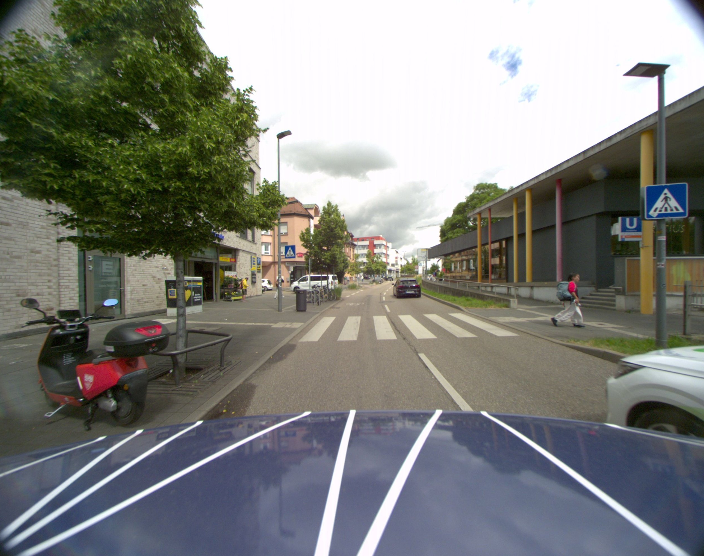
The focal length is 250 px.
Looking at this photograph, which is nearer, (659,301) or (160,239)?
(160,239)

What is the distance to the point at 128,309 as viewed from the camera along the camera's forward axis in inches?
362

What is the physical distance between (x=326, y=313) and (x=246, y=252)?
1039 cm

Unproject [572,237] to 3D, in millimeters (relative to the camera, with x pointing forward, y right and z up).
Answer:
(12812, 11112, 2034)

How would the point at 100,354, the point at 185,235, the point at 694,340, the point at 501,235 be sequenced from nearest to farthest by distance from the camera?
the point at 100,354 → the point at 185,235 → the point at 694,340 → the point at 501,235

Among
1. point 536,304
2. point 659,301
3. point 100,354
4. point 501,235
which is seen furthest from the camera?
point 501,235

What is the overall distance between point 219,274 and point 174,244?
14081 mm

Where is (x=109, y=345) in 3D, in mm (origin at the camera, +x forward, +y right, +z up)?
(2420, -2309, -648)

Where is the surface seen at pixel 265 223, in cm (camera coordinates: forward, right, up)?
(557, -188, 117)

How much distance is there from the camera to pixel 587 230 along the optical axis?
1203 cm

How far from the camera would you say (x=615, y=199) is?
36.3 ft

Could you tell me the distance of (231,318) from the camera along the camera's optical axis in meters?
10.4

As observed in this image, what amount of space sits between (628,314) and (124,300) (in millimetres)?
17926

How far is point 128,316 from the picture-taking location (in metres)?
9.20

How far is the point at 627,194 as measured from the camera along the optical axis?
36.4 feet

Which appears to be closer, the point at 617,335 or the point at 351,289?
the point at 617,335

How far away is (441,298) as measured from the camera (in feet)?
57.3

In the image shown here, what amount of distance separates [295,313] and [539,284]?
46.3 ft

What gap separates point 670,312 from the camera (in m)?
8.94

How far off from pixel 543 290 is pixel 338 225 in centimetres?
1277

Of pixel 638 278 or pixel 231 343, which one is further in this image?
pixel 638 278

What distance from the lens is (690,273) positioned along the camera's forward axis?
9022 mm

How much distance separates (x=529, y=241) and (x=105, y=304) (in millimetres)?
19812
